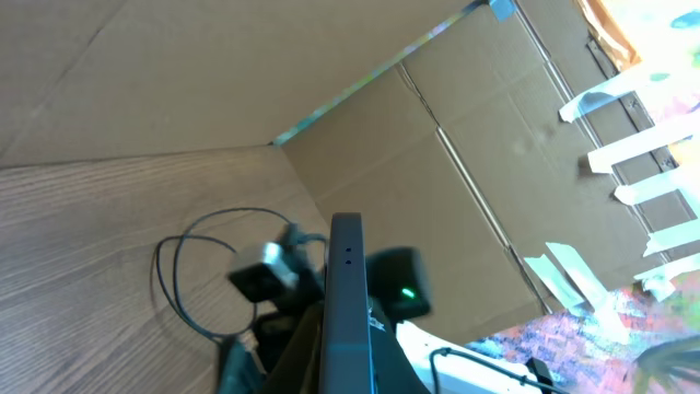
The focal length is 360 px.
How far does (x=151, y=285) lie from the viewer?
0.54 metres

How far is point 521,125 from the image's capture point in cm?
91.6

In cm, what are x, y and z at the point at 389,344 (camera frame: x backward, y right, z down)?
(-7.0, 0.8, 2.9)

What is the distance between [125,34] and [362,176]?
75.5 centimetres

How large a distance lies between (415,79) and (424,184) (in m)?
0.29

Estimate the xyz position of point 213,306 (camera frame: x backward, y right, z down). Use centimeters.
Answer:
(-61.8, -24.0, 19.1)

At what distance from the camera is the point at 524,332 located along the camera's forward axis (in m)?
1.00

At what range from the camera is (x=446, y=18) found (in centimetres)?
88.1

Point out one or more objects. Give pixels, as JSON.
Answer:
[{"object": "phone", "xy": [347, 290]}]

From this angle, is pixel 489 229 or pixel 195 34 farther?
pixel 489 229

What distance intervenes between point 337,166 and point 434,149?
29.5 centimetres

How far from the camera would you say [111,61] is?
40.0 cm

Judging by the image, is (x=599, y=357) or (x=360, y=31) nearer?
(x=360, y=31)

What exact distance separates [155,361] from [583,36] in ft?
3.60

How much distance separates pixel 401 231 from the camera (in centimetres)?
105.8

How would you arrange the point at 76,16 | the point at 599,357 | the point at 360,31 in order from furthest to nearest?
the point at 599,357, the point at 360,31, the point at 76,16

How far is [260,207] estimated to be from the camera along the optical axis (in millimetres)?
880

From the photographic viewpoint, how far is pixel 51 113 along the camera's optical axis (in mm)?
420
